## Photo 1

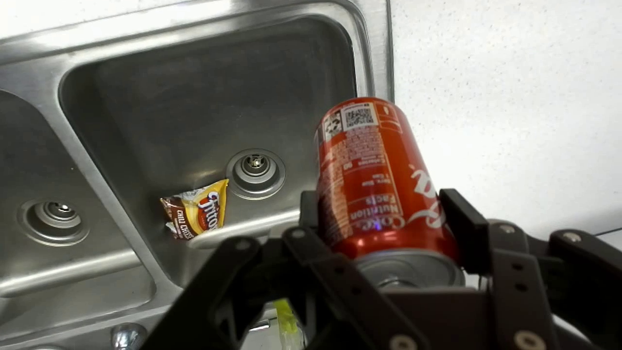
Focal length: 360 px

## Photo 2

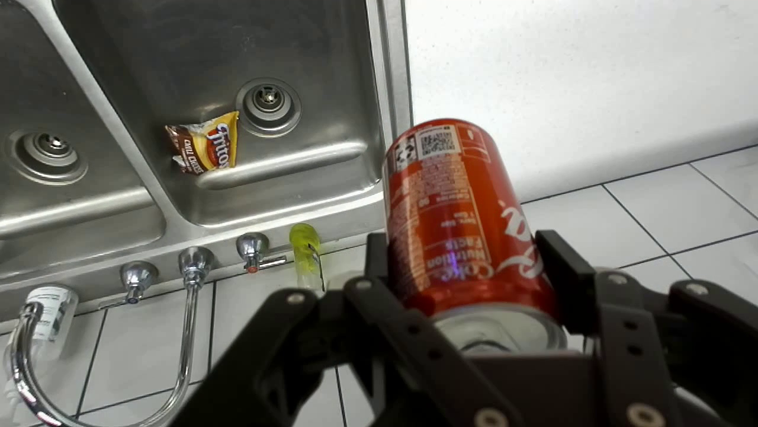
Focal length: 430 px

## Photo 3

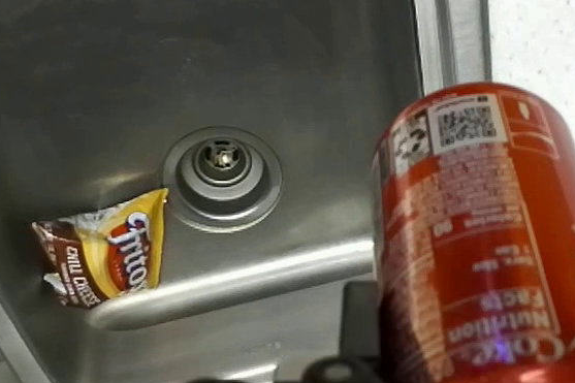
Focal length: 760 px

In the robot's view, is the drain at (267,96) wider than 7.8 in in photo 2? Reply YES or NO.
NO

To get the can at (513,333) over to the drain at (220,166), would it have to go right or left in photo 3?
Left

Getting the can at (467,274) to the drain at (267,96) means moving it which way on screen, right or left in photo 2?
Left

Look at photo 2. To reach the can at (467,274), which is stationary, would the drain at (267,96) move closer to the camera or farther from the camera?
Closer

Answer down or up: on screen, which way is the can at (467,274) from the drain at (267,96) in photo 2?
Down

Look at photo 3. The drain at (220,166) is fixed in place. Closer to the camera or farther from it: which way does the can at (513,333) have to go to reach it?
Farther

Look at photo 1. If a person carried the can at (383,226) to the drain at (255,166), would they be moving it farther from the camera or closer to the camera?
Farther

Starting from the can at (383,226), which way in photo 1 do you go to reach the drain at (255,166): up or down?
Up

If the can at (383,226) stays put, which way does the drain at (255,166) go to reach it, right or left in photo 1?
Right

